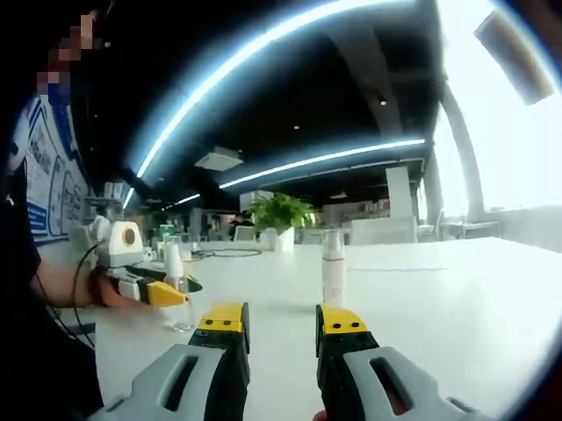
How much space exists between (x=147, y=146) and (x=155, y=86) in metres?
1.67

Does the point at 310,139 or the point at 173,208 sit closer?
the point at 310,139

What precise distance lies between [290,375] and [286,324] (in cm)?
9.9

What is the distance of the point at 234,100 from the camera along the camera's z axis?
7.406ft

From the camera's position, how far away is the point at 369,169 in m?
4.51

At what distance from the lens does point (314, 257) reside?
0.77 metres

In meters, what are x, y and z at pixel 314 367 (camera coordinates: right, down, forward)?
(0.023, 0.134, 0.124)

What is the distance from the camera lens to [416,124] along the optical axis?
8.352 feet

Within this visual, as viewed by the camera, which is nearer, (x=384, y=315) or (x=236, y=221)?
(x=384, y=315)

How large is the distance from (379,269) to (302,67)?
93.18 inches

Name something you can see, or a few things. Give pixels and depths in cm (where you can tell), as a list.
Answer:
- bottle (183, 316)
- potted plant (279, 214): 92.7 cm

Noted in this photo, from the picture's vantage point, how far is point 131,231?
20.3 cm

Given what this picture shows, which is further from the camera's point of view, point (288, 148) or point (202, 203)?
point (202, 203)

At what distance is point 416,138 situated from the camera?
9.655 feet

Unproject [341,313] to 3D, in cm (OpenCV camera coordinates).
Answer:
(2.8, 5.3, 8.8)

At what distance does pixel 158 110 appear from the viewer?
2017 mm

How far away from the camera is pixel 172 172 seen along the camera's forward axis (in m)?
4.07

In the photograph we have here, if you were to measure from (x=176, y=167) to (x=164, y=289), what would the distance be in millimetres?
4809
